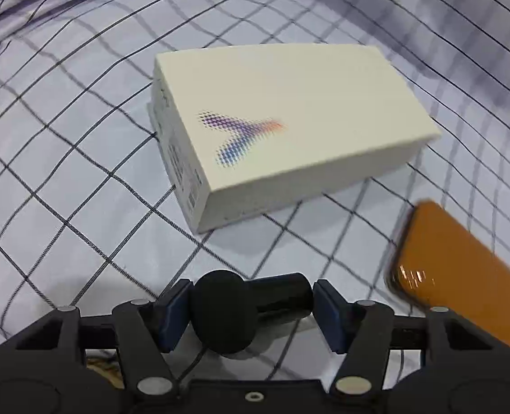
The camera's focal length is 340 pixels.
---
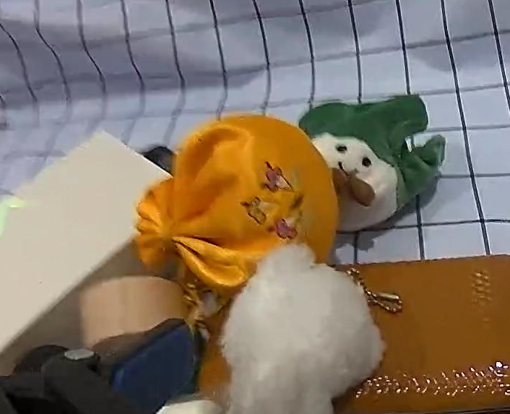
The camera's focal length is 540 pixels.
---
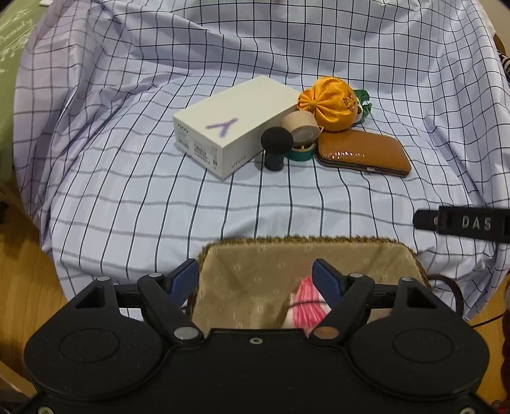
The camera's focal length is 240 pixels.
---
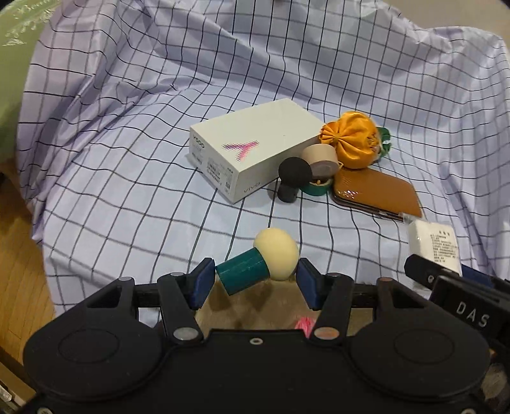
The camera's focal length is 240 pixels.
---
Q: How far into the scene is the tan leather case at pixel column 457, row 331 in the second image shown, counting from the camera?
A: 21.2 centimeters
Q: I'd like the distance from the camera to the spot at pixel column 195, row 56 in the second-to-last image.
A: 39.9 centimeters
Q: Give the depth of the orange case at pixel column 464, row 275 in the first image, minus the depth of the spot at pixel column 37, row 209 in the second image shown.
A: -7.6 centimeters
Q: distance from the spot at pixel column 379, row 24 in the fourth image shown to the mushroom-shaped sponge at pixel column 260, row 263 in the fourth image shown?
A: 49.2 centimeters
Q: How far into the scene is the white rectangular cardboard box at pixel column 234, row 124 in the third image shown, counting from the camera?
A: 26.2 centimeters
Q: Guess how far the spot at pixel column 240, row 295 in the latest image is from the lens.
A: 22.1 centimeters
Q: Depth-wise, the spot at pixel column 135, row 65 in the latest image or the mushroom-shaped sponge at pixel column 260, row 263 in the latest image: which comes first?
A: the mushroom-shaped sponge at pixel column 260, row 263 in the latest image
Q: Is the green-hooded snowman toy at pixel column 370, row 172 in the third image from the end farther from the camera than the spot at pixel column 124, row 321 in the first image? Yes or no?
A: yes
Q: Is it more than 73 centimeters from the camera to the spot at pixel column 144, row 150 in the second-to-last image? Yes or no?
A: no
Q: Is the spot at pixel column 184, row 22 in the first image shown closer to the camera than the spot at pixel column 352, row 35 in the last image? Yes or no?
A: yes
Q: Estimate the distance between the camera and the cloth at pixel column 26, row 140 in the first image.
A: 18.6 centimeters
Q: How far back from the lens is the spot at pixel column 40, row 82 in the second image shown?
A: 42.4 centimeters
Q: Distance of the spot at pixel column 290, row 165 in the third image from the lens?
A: 30.7 centimeters
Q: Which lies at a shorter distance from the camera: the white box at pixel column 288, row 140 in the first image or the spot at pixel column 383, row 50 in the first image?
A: the white box at pixel column 288, row 140 in the first image
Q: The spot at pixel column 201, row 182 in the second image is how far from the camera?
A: 22.9 centimeters
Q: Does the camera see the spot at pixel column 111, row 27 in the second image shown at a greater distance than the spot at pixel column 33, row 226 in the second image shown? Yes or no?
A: yes
